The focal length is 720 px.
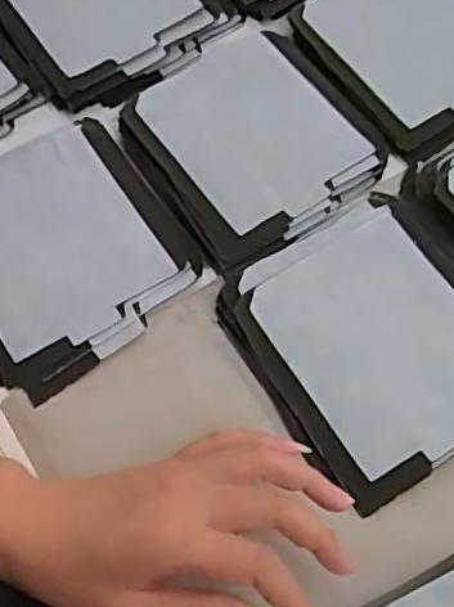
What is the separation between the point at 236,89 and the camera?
0.483m

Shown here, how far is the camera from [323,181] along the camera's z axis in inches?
17.72

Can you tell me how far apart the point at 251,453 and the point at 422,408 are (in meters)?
0.106

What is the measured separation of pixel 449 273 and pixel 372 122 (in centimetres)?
11.2

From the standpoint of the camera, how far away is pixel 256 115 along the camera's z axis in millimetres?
473

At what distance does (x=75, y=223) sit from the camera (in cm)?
43.7

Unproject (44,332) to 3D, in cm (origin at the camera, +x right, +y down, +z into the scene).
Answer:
(-10.3, 1.7, 40.4)

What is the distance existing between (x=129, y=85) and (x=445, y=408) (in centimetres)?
28.9

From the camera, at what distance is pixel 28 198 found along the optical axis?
443mm

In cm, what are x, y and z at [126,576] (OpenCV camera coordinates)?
(-4.3, 11.8, 30.4)

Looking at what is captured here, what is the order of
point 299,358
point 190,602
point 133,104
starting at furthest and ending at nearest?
point 133,104, point 299,358, point 190,602

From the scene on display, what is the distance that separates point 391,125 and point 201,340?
0.189 metres

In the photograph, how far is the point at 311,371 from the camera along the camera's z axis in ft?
1.308

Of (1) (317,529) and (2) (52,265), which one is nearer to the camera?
(1) (317,529)

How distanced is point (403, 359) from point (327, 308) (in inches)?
2.02

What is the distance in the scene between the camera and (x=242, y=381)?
1.321 feet

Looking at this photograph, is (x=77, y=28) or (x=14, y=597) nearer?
(x=14, y=597)

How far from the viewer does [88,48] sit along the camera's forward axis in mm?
485

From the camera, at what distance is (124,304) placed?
412 millimetres

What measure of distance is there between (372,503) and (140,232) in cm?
20.3

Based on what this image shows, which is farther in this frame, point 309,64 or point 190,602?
point 309,64

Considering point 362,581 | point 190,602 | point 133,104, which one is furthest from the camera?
point 133,104

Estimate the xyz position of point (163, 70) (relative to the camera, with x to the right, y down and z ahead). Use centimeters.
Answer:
(-4.3, -15.7, 49.6)
